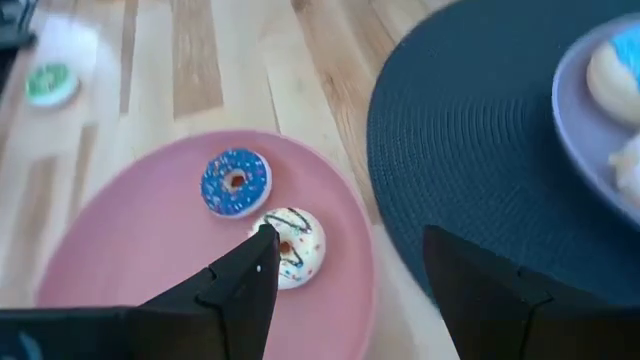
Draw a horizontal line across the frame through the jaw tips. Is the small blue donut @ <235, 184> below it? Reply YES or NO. NO
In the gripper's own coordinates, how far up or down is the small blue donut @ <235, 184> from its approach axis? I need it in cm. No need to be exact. 2 cm down
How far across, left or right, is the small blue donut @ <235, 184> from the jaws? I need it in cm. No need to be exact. 7 cm to the left
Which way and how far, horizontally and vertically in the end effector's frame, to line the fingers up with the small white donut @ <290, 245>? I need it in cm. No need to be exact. 3 cm to the left, 5 cm down
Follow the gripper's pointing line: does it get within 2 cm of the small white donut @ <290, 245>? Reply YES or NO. NO
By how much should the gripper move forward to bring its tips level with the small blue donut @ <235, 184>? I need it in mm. 104 mm
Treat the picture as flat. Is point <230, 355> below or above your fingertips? below
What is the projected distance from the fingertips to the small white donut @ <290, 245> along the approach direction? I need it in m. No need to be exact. 0.07 m
